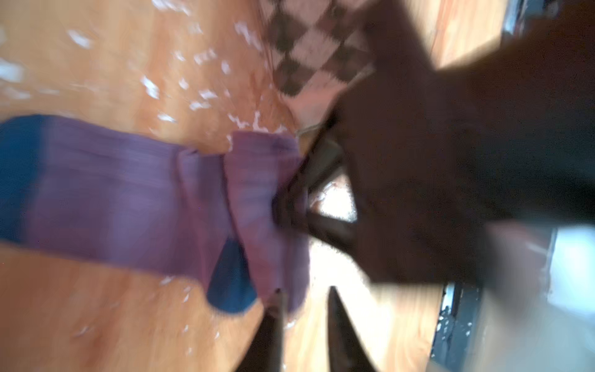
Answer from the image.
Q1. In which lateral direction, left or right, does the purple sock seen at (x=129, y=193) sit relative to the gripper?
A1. Left

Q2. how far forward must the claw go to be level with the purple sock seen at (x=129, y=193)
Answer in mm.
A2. 56 mm

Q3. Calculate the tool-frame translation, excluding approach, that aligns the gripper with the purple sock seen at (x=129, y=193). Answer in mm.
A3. Left 110 mm / up 20 mm

